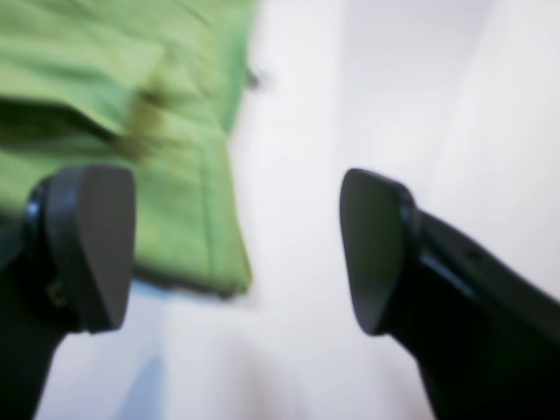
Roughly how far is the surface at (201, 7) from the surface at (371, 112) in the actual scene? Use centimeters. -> 12.2 cm
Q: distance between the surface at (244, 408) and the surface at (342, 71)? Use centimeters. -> 20.6 cm
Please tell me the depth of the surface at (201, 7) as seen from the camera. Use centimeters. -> 21.5 cm
